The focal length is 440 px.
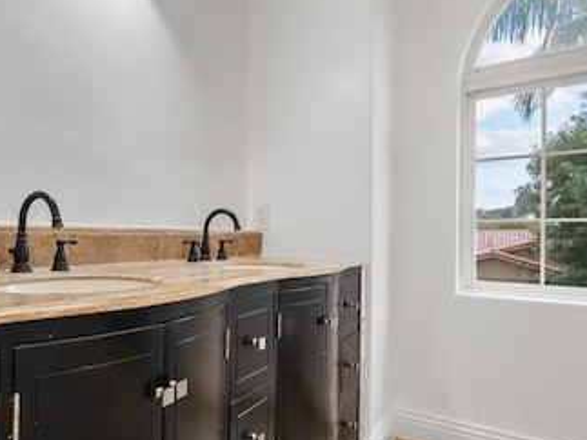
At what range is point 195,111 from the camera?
2.01m

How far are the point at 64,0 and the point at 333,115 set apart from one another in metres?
1.25

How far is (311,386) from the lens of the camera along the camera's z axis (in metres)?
1.50

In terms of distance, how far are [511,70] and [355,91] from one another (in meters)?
0.85

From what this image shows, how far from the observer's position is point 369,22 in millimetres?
2108

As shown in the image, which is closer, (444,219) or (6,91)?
(6,91)

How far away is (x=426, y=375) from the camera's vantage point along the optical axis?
248 centimetres

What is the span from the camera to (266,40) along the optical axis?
2.34 metres

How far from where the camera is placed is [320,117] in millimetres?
2192

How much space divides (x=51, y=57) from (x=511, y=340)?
91.0 inches

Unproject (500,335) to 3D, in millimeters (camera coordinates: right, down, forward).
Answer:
(902, 544, 2371)

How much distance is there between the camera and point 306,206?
222 centimetres

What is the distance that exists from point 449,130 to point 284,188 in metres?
0.86

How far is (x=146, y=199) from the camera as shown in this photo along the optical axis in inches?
67.5

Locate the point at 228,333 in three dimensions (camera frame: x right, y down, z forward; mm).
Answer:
(-179, 291, 1110)

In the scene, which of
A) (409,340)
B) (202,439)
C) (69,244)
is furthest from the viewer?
(409,340)

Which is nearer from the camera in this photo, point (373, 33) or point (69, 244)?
point (69, 244)

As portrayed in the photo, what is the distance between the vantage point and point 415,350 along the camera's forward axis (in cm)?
250

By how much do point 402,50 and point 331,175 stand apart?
0.89 metres

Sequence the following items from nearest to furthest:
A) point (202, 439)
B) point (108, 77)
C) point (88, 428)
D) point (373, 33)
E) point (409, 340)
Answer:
point (88, 428) → point (202, 439) → point (108, 77) → point (373, 33) → point (409, 340)

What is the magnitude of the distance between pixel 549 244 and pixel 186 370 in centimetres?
206

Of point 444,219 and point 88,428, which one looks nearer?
point 88,428

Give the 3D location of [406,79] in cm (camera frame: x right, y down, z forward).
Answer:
(53, -74, 256)
